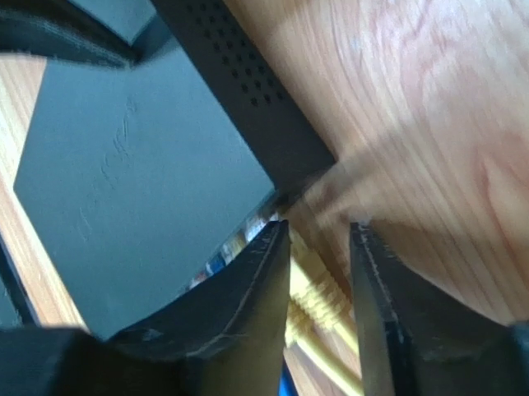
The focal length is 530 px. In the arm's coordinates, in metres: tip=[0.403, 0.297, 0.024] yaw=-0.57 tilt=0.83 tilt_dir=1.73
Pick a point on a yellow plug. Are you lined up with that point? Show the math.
Yellow plug: pixel (317, 294)
Going straight down, the gripper lands at: (342, 223)
Offset right in the picture ~ -0.004 m
Offset up in the picture ~ -0.020 m
Picture right, in the arm's axes = (cos(yaw), sin(yaw)) = (cos(-0.57), sin(-0.57)) = (0.842, -0.540)
Picture up, in the arm's axes = (-sin(yaw), cos(yaw)) = (0.540, 0.842)
Move = offset right * picture right + offset up * picture up = -0.004 * (0.842, -0.540) + (-0.020) * (0.540, 0.842) = (-0.014, -0.015) m
Goal = tip + move = (0.403, 0.297) + (-0.014, -0.015) = (0.389, 0.282) m
Length of the move = sqrt((-0.014)**2 + (-0.015)**2) = 0.021 m
Lined up (within 0.02 m)? 0.021 >= 0.02, so no
